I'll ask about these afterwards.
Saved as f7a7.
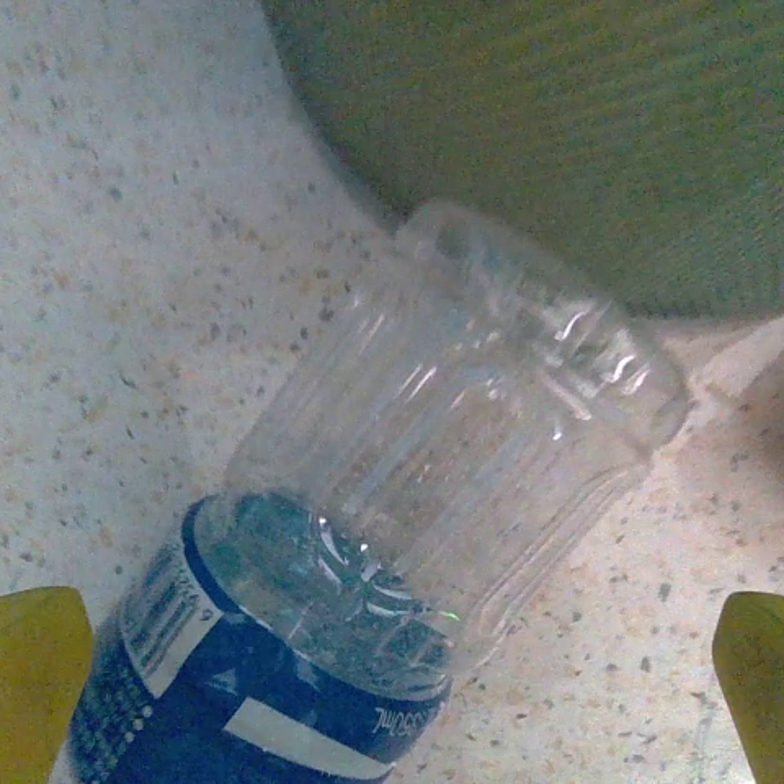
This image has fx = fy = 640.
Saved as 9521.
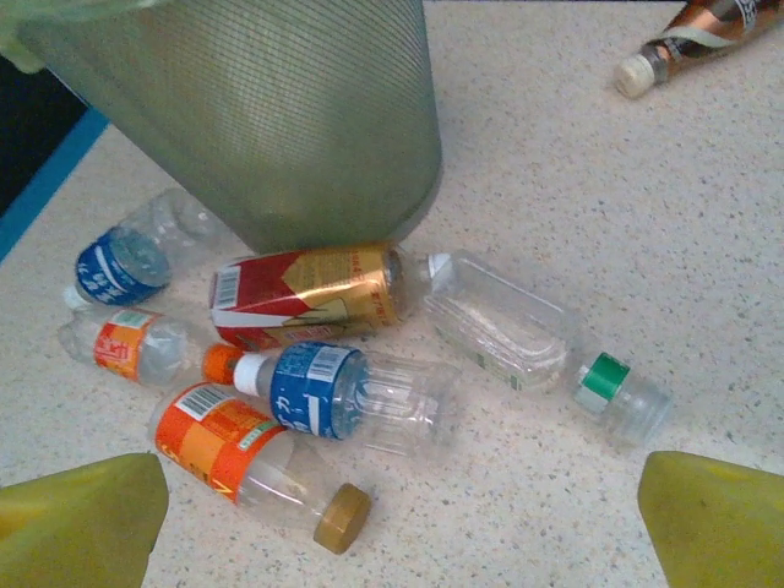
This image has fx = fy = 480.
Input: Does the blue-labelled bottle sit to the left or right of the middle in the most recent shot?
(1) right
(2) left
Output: 2
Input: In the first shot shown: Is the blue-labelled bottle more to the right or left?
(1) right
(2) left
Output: 1
